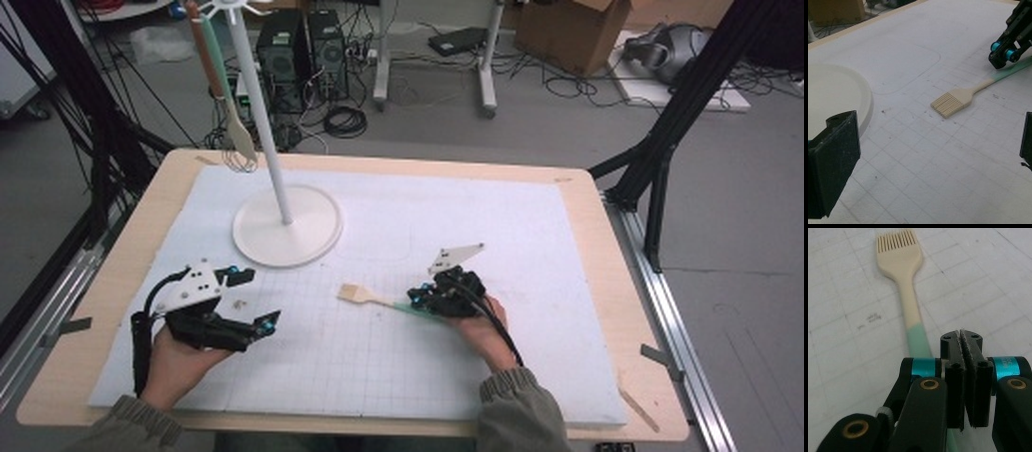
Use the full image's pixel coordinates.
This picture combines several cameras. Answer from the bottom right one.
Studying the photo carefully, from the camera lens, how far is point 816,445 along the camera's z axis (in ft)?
0.346

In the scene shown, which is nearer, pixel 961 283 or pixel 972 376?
pixel 972 376

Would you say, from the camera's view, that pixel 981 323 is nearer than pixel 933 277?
Yes

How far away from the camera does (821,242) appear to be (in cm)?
18.8

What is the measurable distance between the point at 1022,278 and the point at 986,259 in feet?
0.094

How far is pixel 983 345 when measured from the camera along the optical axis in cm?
11.6

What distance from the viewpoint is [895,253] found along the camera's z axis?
163 mm

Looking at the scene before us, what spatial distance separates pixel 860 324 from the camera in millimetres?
137

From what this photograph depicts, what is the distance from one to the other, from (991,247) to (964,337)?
0.098 m

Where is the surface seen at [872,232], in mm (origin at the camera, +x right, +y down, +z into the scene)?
(-39, -89, 184)

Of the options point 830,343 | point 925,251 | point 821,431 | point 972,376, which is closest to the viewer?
point 972,376

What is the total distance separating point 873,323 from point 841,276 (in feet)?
0.174

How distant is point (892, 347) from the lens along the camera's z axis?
0.125m

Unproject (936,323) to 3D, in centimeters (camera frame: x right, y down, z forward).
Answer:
(1.0, -1.0, 12.8)

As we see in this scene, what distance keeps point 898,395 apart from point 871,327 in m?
0.072

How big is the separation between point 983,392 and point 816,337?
109mm

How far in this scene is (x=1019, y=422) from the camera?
0.052 meters

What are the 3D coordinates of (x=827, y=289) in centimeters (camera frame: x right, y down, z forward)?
(-6.5, -3.5, 15.8)

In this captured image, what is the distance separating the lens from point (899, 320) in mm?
134

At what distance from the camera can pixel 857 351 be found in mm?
128

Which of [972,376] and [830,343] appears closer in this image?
[972,376]

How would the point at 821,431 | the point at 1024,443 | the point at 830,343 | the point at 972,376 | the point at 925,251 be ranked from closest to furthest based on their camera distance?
the point at 1024,443, the point at 972,376, the point at 821,431, the point at 830,343, the point at 925,251

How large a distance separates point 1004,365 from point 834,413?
86mm
